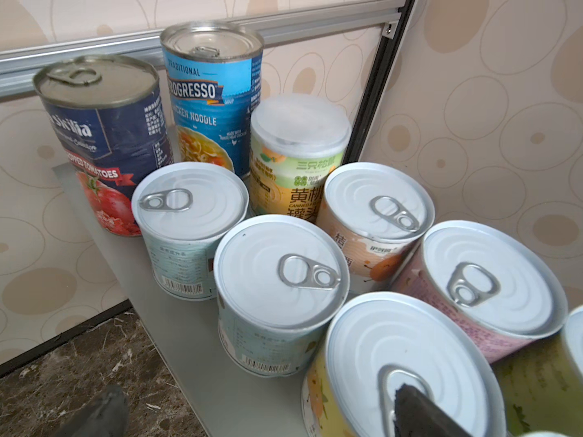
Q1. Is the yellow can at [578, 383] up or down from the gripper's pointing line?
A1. down

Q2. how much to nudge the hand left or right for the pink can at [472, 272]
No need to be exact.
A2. right 0.12 m

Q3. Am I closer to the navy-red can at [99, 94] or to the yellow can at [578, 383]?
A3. the yellow can

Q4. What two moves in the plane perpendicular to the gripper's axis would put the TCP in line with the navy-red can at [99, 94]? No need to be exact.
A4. left 0.10 m; up 0.09 m

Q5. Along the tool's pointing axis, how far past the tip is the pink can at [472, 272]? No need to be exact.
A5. 0.07 m

